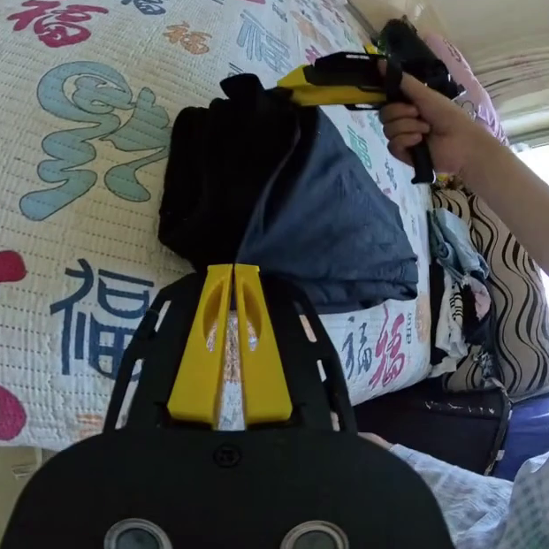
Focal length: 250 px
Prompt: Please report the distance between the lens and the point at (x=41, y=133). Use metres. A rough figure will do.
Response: ~0.11 metres

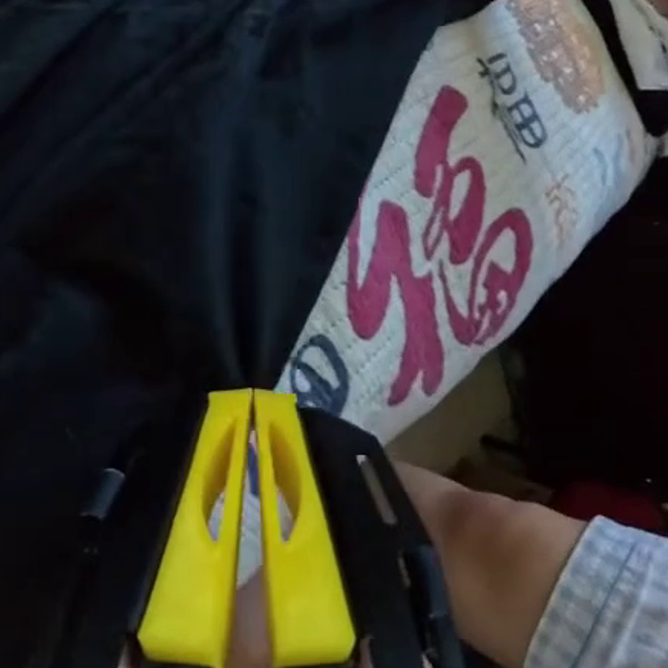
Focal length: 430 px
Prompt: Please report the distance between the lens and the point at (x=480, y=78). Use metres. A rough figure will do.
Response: ~0.25 metres

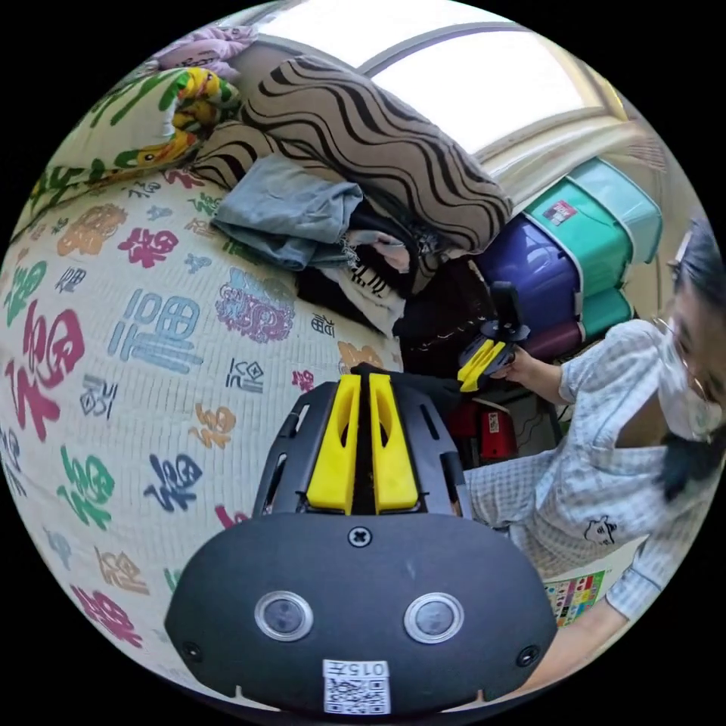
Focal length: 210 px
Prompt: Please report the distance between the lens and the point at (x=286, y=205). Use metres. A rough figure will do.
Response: ~0.35 metres

